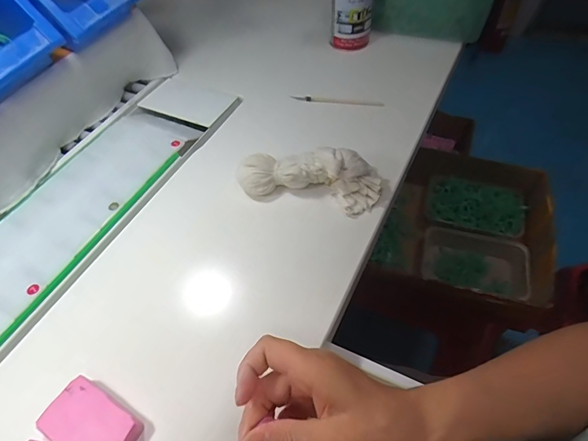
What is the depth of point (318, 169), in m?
0.413
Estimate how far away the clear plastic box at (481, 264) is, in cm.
66.6
